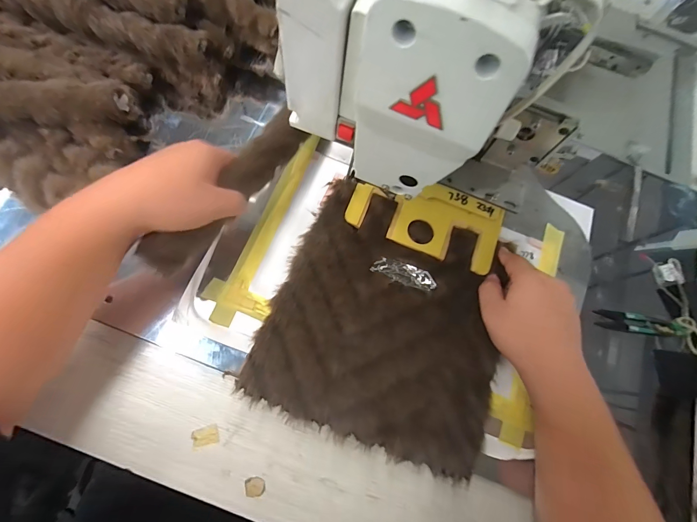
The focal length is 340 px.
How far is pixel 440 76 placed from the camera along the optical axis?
0.20 metres

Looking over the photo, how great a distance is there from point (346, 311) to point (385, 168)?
6.03 inches

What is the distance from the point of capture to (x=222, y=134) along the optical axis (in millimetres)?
427

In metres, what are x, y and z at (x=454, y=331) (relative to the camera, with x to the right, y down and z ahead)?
(0.114, 0.076, 0.367)

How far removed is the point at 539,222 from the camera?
0.45 meters

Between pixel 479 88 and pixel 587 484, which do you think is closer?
pixel 479 88

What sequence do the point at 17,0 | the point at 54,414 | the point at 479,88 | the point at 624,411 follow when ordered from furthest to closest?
the point at 624,411 > the point at 17,0 > the point at 54,414 > the point at 479,88

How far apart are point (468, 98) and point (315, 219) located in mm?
226

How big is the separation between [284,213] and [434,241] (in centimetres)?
18.3

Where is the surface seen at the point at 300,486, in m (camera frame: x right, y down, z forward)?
(-0.048, 0.228, 0.343)

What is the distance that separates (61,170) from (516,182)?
20.72 inches

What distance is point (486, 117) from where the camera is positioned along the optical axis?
0.22m

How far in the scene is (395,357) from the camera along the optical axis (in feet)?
1.18

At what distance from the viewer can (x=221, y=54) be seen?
0.43 metres

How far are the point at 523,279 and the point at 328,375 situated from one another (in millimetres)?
217

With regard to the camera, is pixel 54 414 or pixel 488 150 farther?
pixel 488 150

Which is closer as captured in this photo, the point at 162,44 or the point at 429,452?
the point at 429,452

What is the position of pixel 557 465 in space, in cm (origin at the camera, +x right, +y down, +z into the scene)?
(18.3, 17.9, 29.8)

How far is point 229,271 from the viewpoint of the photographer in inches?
14.94

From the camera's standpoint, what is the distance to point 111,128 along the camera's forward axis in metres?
0.38

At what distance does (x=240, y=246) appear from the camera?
1.275ft

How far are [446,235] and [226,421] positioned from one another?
0.32m

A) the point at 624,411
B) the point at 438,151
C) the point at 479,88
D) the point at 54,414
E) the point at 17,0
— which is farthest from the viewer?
the point at 624,411
